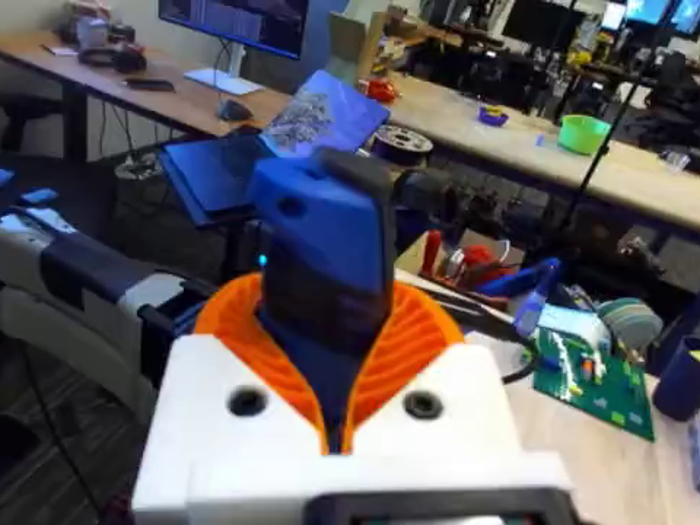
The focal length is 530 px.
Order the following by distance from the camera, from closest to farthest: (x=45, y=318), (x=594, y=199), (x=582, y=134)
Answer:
(x=45, y=318), (x=594, y=199), (x=582, y=134)

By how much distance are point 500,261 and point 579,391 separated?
0.491 meters

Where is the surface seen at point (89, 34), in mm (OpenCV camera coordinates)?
(-967, -849, 1914)

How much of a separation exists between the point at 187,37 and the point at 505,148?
1743 mm

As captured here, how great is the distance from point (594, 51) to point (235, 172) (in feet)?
15.099

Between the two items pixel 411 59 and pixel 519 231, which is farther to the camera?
pixel 411 59

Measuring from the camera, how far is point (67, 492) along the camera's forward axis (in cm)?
134.4

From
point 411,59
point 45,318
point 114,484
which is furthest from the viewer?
point 411,59

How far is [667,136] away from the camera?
514.7cm

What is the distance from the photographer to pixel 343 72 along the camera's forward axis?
7.997ft

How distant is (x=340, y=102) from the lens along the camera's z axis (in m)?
1.303

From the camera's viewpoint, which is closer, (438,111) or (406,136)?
(406,136)

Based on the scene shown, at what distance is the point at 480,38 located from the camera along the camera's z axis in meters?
3.926

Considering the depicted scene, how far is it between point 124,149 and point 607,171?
2.403 m

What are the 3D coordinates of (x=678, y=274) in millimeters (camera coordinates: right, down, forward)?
(1960, 73, 3310)

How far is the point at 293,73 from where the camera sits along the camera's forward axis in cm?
240.6

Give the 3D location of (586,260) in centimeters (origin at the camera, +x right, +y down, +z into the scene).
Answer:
(95.9, -1.0, 223.0)

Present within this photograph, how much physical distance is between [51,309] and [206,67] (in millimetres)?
1885

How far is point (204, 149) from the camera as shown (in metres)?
1.167

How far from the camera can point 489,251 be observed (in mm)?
1252

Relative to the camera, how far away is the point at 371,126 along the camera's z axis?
1224 mm

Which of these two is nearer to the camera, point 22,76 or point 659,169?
point 22,76

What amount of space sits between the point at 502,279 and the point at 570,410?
1.429 feet
